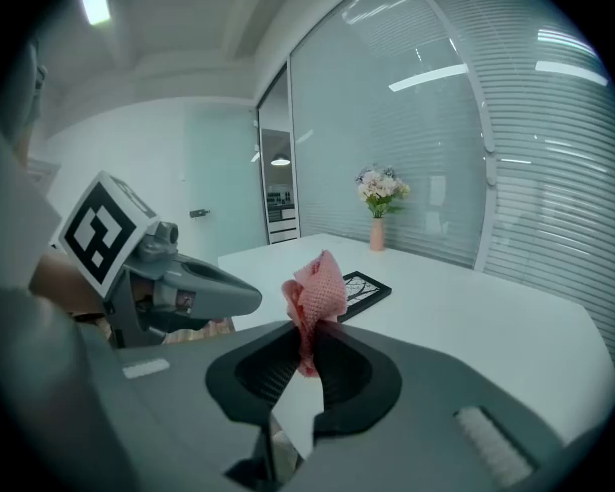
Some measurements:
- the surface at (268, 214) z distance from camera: 82.8 inches
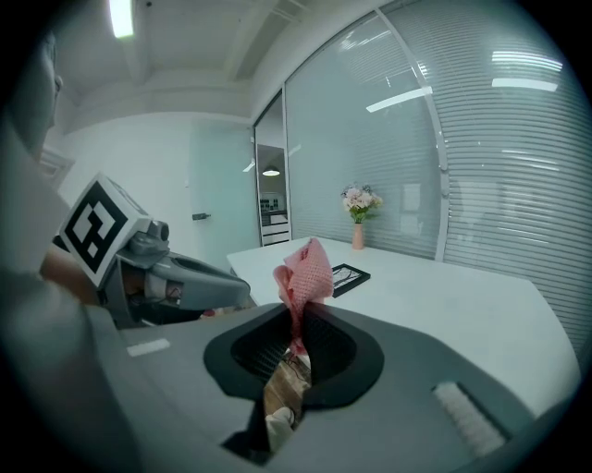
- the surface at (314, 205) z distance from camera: 40.2 inches
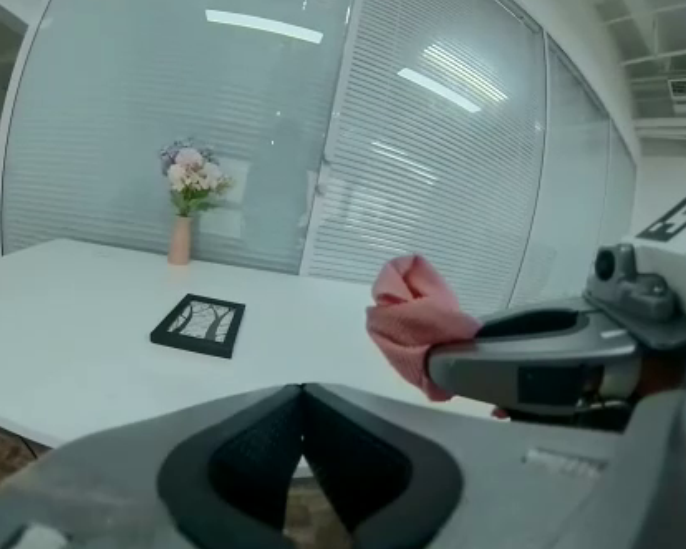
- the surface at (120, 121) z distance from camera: 17.9 inches
